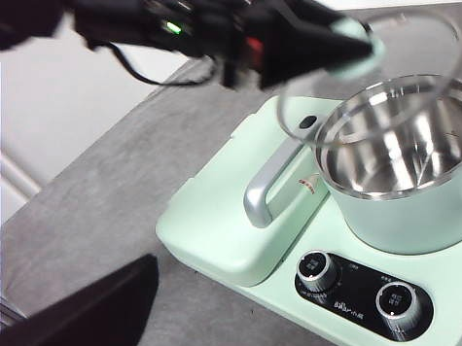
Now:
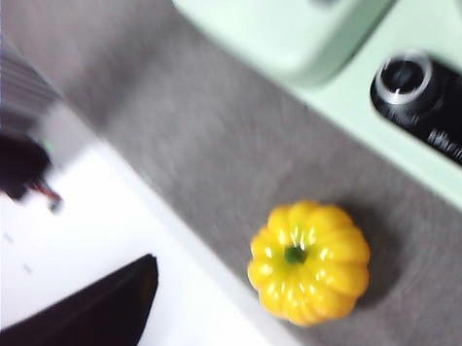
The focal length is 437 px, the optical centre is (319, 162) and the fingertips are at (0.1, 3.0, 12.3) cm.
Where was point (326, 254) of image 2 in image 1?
out of view
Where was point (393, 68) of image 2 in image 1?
[306, 260]
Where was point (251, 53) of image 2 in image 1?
[212, 264]
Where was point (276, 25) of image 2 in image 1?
[231, 242]
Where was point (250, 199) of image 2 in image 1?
out of view
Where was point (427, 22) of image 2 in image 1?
[328, 234]
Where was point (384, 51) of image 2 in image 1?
[302, 253]
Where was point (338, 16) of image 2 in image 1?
[271, 231]
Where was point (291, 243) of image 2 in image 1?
out of view
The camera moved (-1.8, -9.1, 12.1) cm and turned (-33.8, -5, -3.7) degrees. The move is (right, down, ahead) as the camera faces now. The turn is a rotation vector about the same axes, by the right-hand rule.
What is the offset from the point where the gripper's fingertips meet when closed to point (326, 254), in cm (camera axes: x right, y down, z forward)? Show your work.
Match in image 1: out of view, so can't triangulate
Estimated depth ≈ 27.4 cm
Right of the camera = (x − centre x) × depth / focal length = (326 − 319) × 27.4 / 437 = 0.4 cm
Down from the camera = (y − centre y) × depth / focal length = (254 − 162) × 27.4 / 437 = 5.8 cm
From the fingertips = (right, down, depth) − fingertips = (0.4, 5.8, 27.4) − (0.1, 3.0, 12.3) = (0.3, 2.8, 15.1) cm
Between the fingers? no
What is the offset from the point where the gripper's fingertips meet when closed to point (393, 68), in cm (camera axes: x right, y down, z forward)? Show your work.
Match in image 1: (306, 260)
Lens distortion: small
Without the rotation = (306, 260) rotated by (33.8, 5, 3.7) degrees = (348, -7)
Shift in y = -7 − 68 = -75 px
Pixels from centre = -7 − 162 = -169 px
Depth = (focal length × move down − pixels from centre × move ahead) / shift = (437 × (-9.1) − (-169) × 12.1) / (-75) = (-3976.7 − (-2044.9)) / (-75) = -1931.8 / (-75) = 25.8 cm
Right of the camera = (x − centre x) × depth / focal length = (393 − 319) × 25.8 / 437 = 4.4 cm
Down from the camera = (y − centre y) × depth / focal length = (68 − 162) × 25.8 / 437 = -5.5 cm
From the fingertips = (right, down, depth) − fingertips = (4.4, -5.5, 25.8) − (0.1, 3.0, 12.3) = (4.3, -8.5, 13.5) cm
Between the fingers? no
